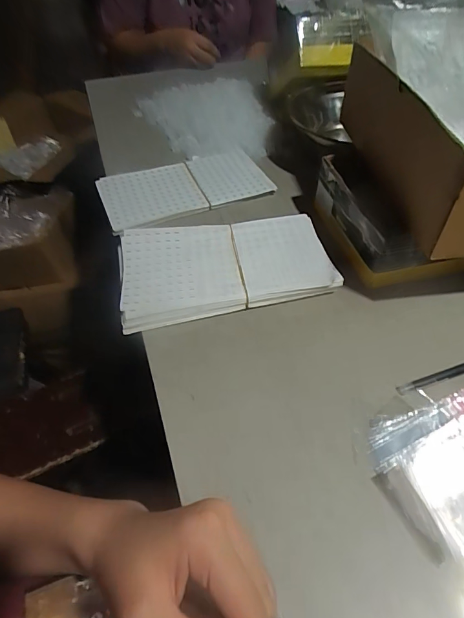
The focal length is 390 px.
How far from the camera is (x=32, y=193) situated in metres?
1.211

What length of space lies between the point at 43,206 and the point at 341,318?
3.633 ft

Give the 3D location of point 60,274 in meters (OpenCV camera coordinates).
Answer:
(-0.466, -0.093, 1.059)

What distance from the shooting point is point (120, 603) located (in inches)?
8.05

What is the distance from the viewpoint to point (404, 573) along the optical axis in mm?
265

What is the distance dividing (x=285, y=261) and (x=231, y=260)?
63mm

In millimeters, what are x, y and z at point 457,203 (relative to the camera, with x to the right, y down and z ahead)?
(182, -86, 311)

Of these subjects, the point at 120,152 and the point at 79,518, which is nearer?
the point at 79,518

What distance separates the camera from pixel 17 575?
0.295 m

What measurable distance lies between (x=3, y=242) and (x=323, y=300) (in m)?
1.117

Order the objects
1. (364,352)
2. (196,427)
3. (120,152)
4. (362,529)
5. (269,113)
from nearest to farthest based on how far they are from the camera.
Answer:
(362,529), (196,427), (364,352), (269,113), (120,152)

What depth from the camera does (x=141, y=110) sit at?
884mm

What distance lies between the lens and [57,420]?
68.4 centimetres

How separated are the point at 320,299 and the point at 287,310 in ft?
0.139

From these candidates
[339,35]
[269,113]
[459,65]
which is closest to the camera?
[459,65]

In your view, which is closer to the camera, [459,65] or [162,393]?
[162,393]

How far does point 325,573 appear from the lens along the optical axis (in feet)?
0.897

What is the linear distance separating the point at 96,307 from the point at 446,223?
1.093 metres

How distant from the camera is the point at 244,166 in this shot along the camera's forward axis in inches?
24.83

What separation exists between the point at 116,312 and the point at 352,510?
3.504 feet

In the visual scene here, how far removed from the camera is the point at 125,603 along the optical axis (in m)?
0.203

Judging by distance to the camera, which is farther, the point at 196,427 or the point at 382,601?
the point at 196,427

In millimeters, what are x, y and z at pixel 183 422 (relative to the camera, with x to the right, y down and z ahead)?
(-42, 100, 343)
